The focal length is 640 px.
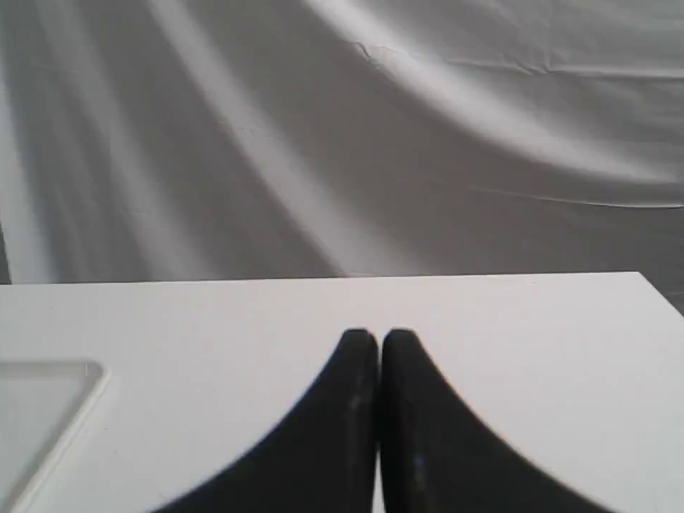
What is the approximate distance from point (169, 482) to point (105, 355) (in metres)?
0.18

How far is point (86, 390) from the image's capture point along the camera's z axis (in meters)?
0.52

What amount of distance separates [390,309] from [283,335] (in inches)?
4.78

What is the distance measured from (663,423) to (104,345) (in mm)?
475

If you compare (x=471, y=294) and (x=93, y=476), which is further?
(x=471, y=294)

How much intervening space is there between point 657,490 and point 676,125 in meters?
0.95

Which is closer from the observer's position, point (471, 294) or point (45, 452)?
point (45, 452)

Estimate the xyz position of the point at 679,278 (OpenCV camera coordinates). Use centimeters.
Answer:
(68.3, 4.6, 126.6)

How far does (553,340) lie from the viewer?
0.61 m

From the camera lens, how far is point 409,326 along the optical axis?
24.83 inches

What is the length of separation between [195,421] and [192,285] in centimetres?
25.1

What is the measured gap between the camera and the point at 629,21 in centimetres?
112.8

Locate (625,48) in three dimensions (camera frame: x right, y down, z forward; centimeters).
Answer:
(51.9, -38.1, 114.3)

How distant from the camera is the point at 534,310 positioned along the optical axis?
0.67 meters

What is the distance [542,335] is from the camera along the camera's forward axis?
0.62 metres

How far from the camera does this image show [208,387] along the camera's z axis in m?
0.52

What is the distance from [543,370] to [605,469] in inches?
5.02

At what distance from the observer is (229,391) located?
1.707 ft

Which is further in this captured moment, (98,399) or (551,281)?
(551,281)

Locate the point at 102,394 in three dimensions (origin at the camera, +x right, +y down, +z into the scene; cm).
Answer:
(-18.7, 10.8, 51.5)

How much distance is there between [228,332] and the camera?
2.014 ft
